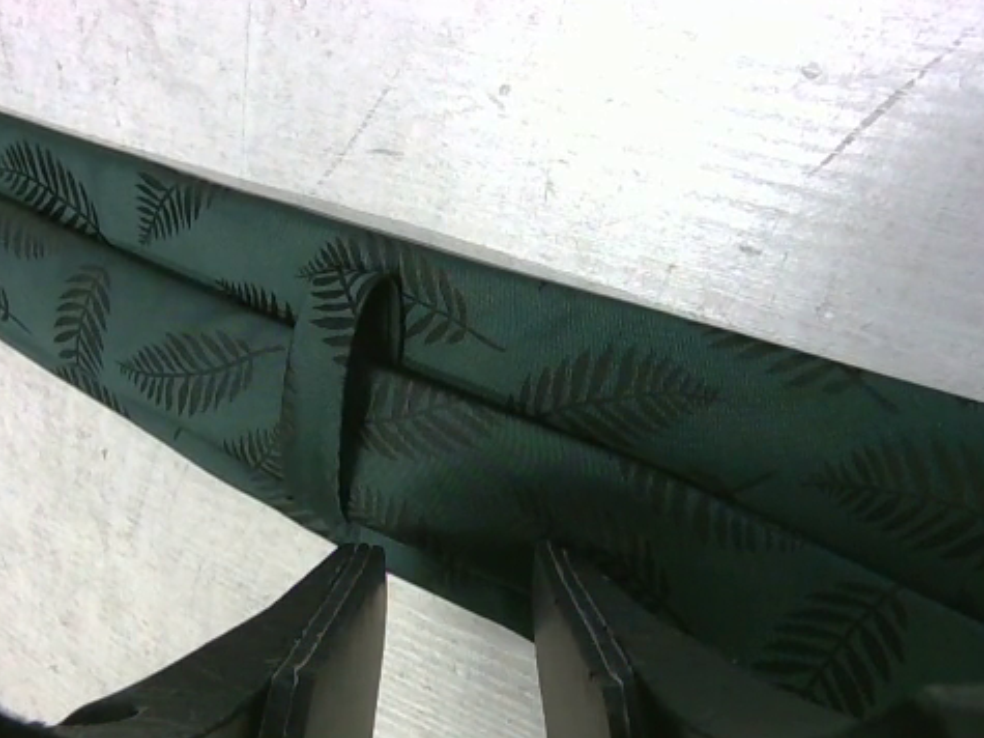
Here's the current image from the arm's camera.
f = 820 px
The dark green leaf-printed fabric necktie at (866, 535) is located 2.8 in from the end effector's fingertips.
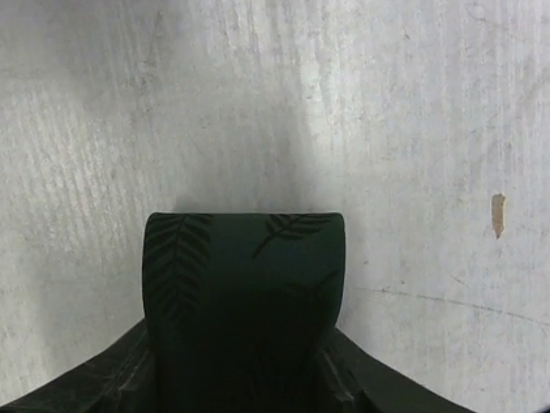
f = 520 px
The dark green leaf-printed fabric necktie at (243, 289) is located 1.5 in from the end effector's fingertips.
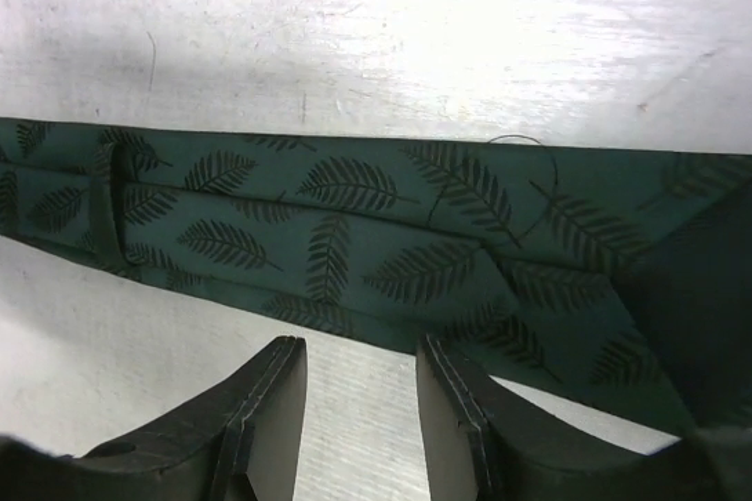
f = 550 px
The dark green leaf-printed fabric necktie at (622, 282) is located 3.0 in from the end effector's fingertips.
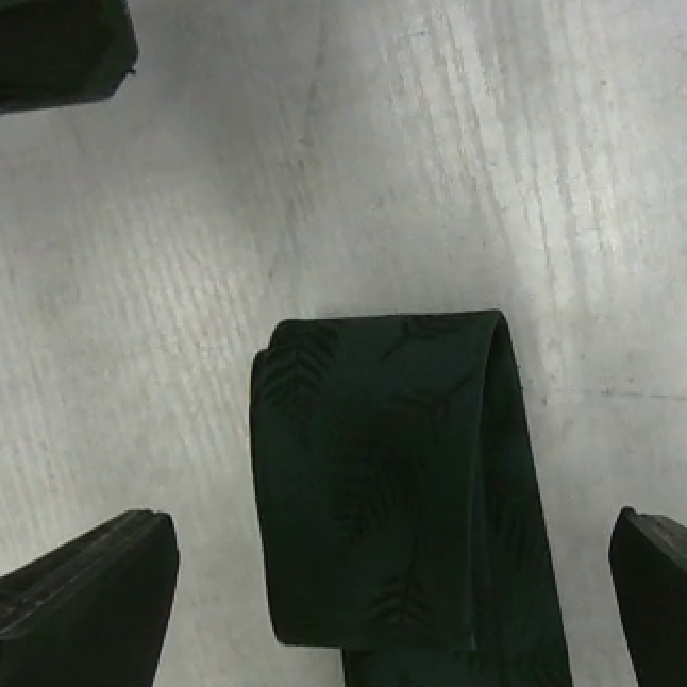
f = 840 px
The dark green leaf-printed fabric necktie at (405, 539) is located 0.8 in from the end effector's fingertips.
